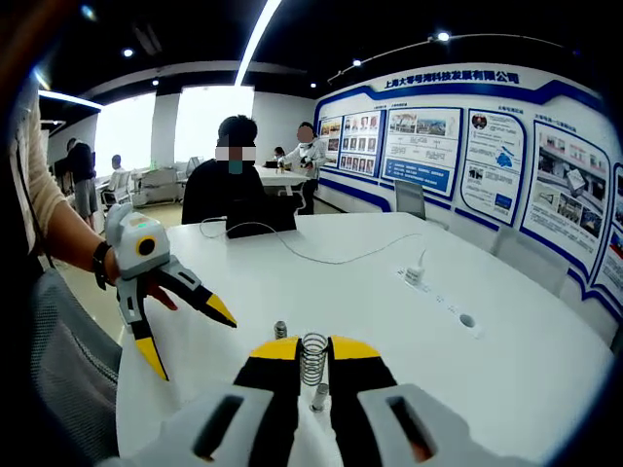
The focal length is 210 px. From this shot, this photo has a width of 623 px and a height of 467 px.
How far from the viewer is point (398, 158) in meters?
2.39

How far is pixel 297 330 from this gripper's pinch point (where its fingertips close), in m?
0.18

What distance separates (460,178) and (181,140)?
16.016ft

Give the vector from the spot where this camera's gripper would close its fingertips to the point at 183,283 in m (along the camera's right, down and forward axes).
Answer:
(-0.167, -0.008, 0.088)

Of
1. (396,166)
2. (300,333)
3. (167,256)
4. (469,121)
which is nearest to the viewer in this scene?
(167,256)

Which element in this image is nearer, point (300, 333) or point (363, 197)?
point (300, 333)

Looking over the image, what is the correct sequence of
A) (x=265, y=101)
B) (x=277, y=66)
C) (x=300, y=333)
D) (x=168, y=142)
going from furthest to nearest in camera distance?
1. (x=265, y=101)
2. (x=168, y=142)
3. (x=277, y=66)
4. (x=300, y=333)

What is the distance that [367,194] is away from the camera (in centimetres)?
309.1

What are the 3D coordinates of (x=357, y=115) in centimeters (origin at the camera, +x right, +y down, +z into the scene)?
(72.4, -212.7, 296.5)

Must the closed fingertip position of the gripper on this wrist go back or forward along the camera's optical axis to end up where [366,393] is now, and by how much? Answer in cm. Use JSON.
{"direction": "back", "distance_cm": 7.3}

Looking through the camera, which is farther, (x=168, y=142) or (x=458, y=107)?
(x=168, y=142)

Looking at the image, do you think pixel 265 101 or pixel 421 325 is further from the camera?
pixel 265 101

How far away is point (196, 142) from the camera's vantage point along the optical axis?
3486mm

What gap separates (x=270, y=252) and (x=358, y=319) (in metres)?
0.29

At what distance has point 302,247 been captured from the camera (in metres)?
0.56

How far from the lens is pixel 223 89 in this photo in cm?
324.4

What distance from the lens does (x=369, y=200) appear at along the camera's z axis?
307.5 cm

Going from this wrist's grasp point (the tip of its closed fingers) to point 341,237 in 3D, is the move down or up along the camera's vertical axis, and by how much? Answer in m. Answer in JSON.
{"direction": "up", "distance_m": 0.071}

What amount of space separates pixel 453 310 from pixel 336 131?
13.002 feet

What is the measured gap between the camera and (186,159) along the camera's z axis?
353.5cm

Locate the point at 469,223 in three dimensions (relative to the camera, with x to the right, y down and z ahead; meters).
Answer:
(1.560, -0.176, 1.641)

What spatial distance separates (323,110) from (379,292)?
15.185 ft

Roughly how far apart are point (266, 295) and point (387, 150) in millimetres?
2805

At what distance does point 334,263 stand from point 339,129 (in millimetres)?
3719

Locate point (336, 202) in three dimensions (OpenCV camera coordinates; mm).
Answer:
(413, -734, 3924)

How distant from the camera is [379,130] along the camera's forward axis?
8.587 ft

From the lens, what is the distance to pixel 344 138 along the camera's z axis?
3416mm
